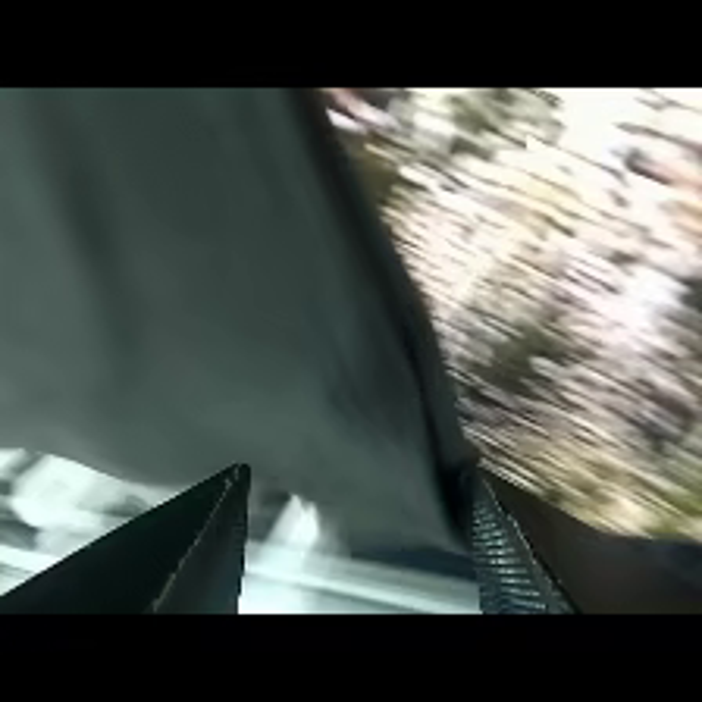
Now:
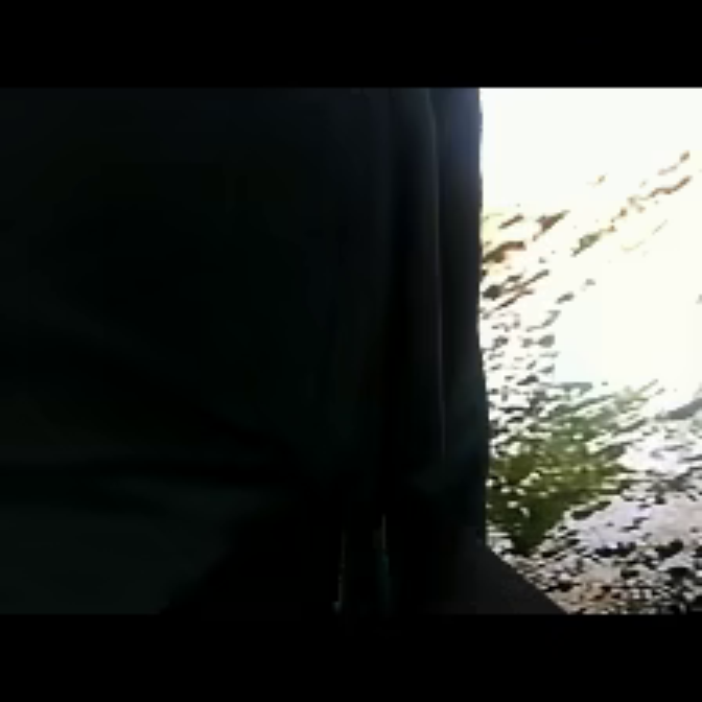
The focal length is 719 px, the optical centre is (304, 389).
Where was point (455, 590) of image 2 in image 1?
on the gripper
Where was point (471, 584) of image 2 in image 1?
on the gripper
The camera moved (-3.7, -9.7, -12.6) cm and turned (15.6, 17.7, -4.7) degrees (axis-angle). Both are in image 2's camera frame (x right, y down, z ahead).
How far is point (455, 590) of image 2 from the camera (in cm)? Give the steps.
In image 1: it moves with the camera, so can't triangulate
Depth ≈ 10.9 cm
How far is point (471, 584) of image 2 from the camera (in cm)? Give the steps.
In image 1: it moves with the camera, so can't triangulate
Depth ≈ 11.1 cm
